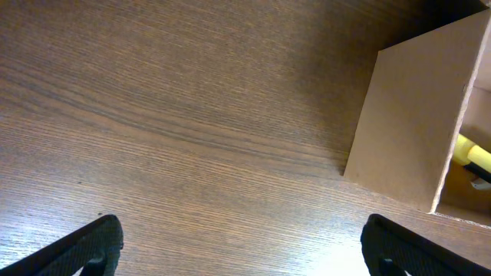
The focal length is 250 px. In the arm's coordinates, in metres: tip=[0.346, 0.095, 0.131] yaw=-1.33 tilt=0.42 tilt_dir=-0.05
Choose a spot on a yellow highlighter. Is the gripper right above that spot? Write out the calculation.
Yellow highlighter: pixel (471, 156)
Where the gripper would land: (226, 165)
Gap right in the image: about 0.249 m
Gap up in the image: about 0.009 m
Image right, in the arm's axes = (cos(yaw), sin(yaw)) = (cos(-1.33), sin(-1.33)) = (0.238, -0.971)
Image up, in the arm's axes = (-sin(yaw), cos(yaw)) = (0.971, 0.238)
Move = gap right * image right + gap up * image up = 0.249 * (0.238, -0.971) + 0.009 * (0.971, 0.238) = (0.068, -0.240) m
Goal = tip + move = (0.346, 0.095) + (0.068, -0.240) = (0.414, -0.145) m
Length of the move = sqrt(0.068^2 + (-0.240)^2) = 0.249 m
Lined up (within 0.02 m)? 0.249 >= 0.02, so no
